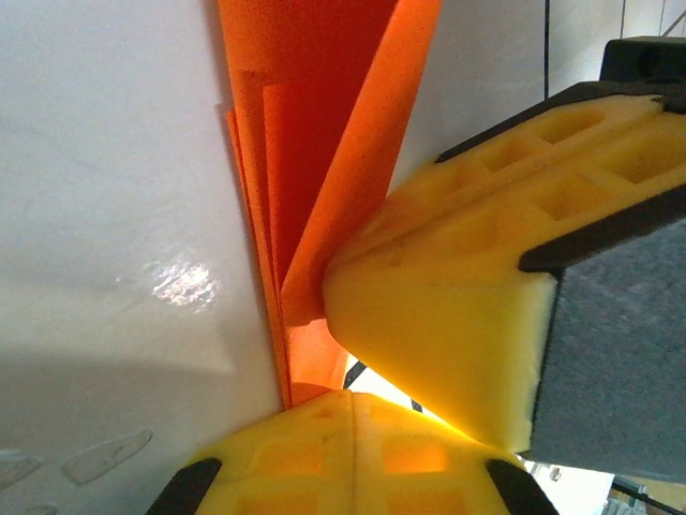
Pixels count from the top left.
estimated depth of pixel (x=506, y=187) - 3 inches
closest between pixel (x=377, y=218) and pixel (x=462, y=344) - Pixel (x=462, y=344)
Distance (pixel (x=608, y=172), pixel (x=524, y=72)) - 3 inches
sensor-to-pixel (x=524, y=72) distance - 5 inches
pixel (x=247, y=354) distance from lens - 3 inches
